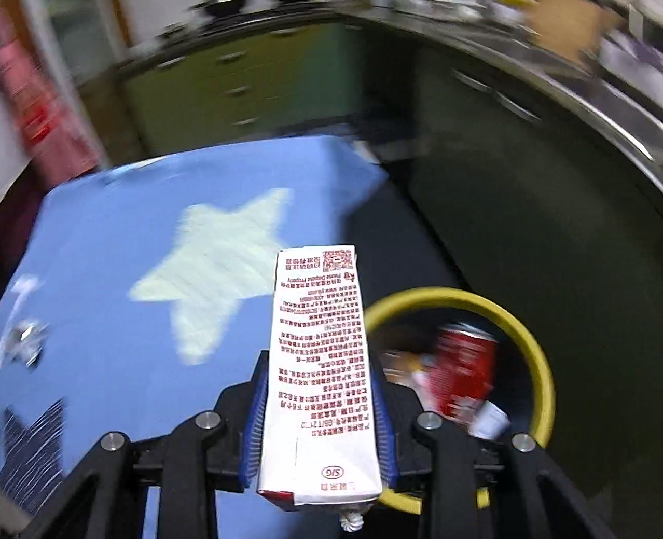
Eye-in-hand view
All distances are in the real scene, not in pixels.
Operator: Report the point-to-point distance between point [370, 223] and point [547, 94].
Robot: 97.1 centimeters
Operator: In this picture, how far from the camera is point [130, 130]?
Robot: 146.7 centimeters
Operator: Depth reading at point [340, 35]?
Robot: 145.2 centimeters
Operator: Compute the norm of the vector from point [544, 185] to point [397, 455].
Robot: 70.1 centimeters
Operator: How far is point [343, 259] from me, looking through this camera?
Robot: 11.8 centimeters
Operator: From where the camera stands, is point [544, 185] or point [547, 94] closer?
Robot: point [547, 94]
